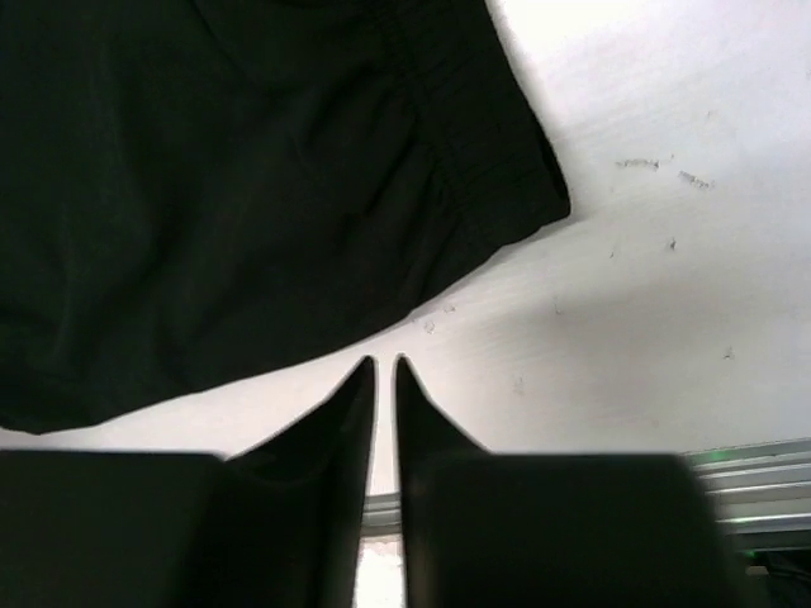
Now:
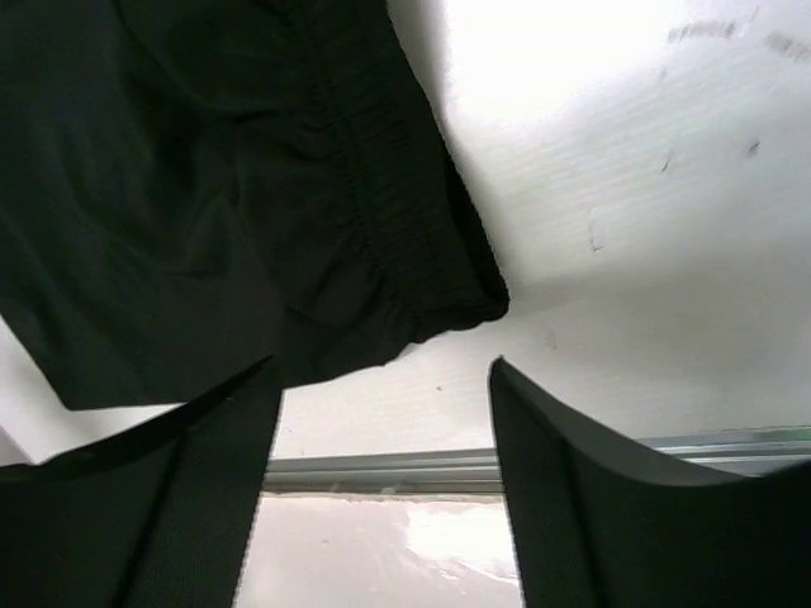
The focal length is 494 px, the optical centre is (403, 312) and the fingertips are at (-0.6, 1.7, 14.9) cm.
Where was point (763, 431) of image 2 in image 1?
[683, 455]
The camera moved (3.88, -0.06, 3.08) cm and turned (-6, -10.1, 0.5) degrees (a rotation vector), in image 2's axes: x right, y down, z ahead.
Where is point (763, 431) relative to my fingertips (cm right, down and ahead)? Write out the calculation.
In image 1: (683, 455)
Lens distortion: small
With the camera's turn undone = (683, 455) rotated by (6, 10.1, -0.5) degrees = (804, 412)
Parallax in x = 804 - 763 = 41 px
Pixels from centre = 804 - 403 = 401 px
Depth = (focal length × move right - pixels from centre × move ahead) / parallax = (494 × 3.88 - 401 × 3.08) / 41 = (1916.72 - 1235.08) / 41 = 681.64 / 41 = 16.6 cm
Right of the camera ≈ 12.3 cm
Down from the camera ≈ 4.1 cm
Offset = (right, down, depth) - fingertips = (12.3, 4.1, 16.6) - (-0.6, 1.7, 14.9) = (12.9, 2.4, 1.7) cm
Between the fingers? no
